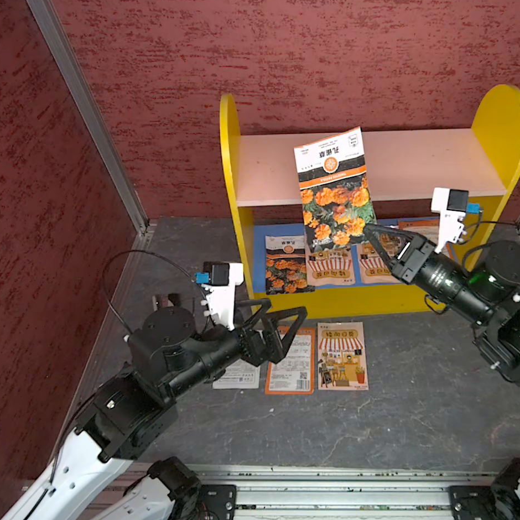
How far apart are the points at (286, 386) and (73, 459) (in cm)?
51.9
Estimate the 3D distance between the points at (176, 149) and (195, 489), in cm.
80.5
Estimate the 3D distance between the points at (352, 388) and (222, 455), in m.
0.308
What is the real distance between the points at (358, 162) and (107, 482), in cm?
51.7
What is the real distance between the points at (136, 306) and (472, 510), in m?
0.887
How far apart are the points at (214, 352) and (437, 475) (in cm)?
58.5
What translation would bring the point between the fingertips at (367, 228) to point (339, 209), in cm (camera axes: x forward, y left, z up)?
1.6, 4.1, 3.0
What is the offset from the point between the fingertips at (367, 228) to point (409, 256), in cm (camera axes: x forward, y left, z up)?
-4.4, -5.1, -4.1
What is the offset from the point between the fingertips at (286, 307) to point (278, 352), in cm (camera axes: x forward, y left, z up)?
-8.7, 0.4, -5.0
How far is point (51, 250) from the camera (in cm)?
84.9
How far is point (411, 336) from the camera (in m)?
1.004
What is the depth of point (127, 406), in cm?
45.3
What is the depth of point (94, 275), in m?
1.025
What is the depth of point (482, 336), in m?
0.497
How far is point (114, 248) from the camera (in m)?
1.119
